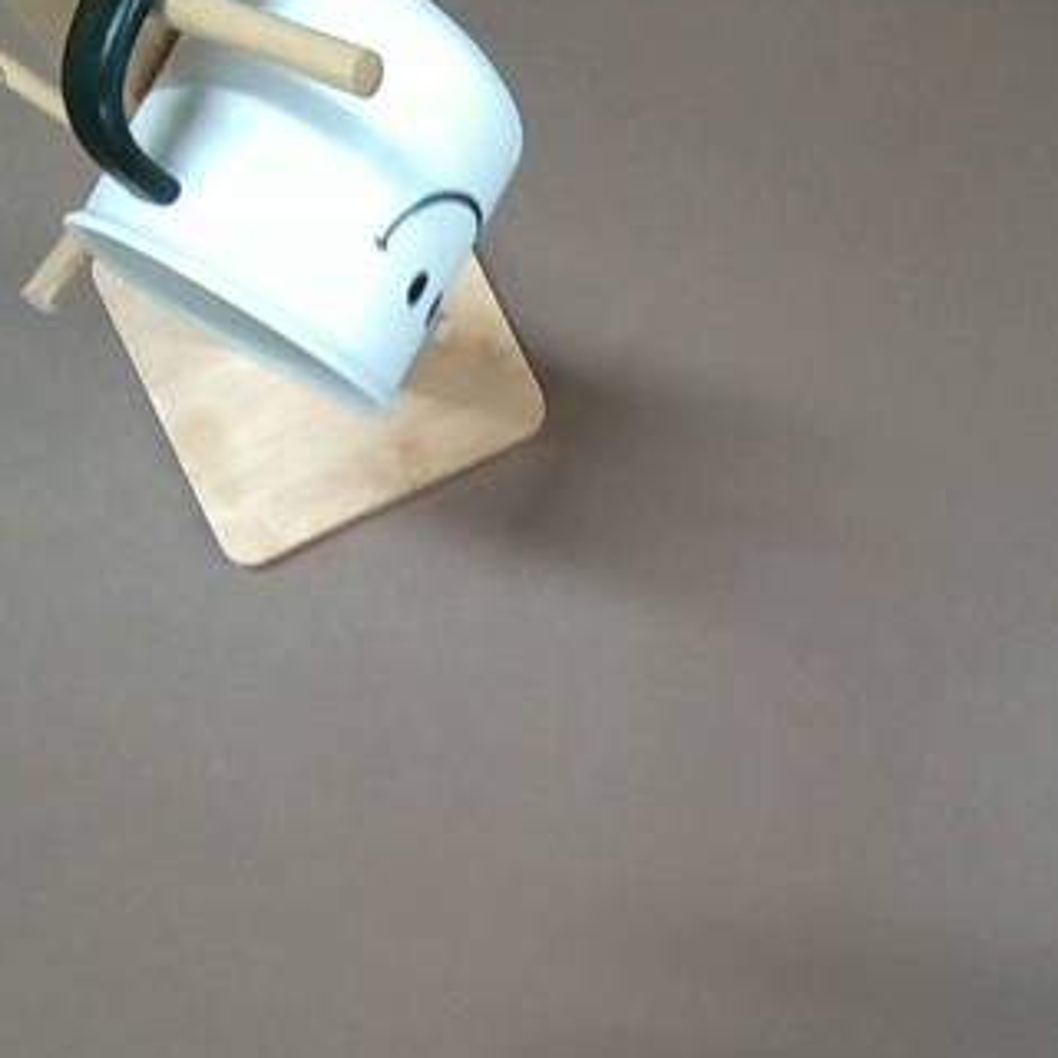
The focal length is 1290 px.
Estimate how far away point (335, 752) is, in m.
0.585
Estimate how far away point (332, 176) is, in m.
0.299
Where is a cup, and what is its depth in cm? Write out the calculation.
Pixel: (305, 219)
Endpoints: (70, 33), (471, 244)
Size in pixels = sqrt((471 - 70)**2 + (244 - 33)**2) = 453 px
Physical size ~ 10.4 cm
Depth = focal length * physical size / size in pixels = 1290 * 10.4 / 453 = 29.6 cm
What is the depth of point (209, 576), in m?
0.585
